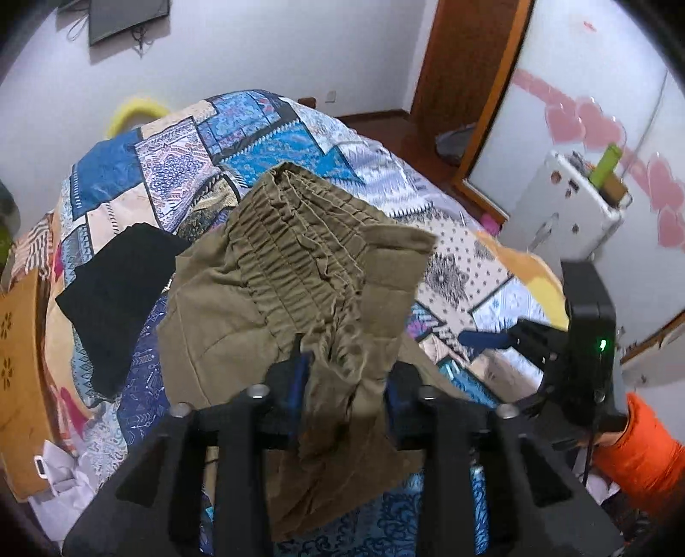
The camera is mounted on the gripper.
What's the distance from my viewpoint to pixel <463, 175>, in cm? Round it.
129
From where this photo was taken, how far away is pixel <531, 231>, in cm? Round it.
83
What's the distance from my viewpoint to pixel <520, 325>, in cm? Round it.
21
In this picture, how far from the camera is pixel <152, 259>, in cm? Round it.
34
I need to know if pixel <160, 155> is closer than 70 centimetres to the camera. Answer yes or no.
yes
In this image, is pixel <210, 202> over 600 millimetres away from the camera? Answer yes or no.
no
